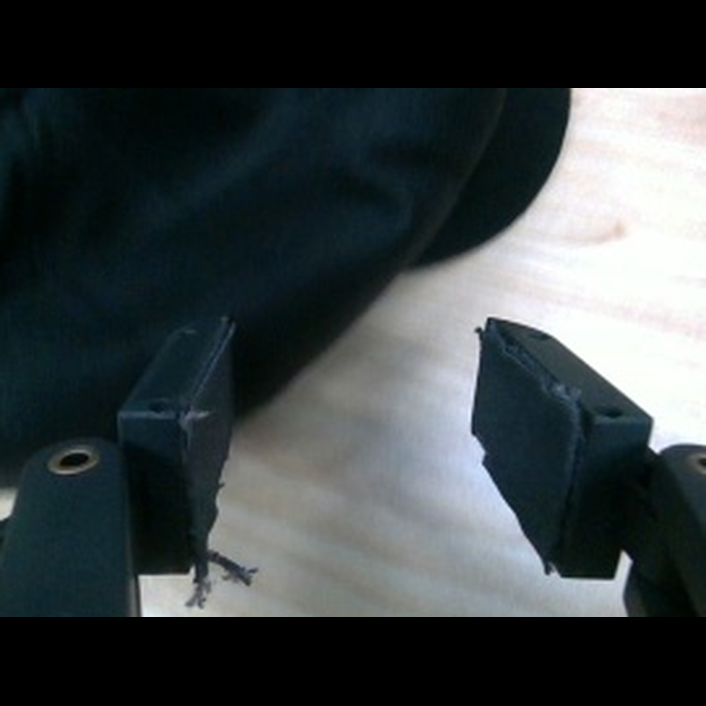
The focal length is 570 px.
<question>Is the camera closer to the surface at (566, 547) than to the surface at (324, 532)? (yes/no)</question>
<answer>yes</answer>
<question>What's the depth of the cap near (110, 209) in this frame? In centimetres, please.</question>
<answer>16.8 centimetres</answer>
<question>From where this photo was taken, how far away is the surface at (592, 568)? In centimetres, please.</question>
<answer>8.2 centimetres</answer>
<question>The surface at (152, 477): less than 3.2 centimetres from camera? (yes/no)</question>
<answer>no</answer>
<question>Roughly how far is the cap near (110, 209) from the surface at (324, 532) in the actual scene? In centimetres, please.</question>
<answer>11.5 centimetres</answer>
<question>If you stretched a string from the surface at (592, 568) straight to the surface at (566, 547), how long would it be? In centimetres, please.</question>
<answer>0.5 centimetres</answer>
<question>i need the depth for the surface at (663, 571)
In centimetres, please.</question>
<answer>7.1 centimetres</answer>
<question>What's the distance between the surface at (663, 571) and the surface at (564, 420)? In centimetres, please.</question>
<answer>2.0 centimetres</answer>
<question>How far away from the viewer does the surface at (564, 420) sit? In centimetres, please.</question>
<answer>7.9 centimetres</answer>
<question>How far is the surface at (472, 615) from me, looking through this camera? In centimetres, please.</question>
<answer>14.7 centimetres</answer>
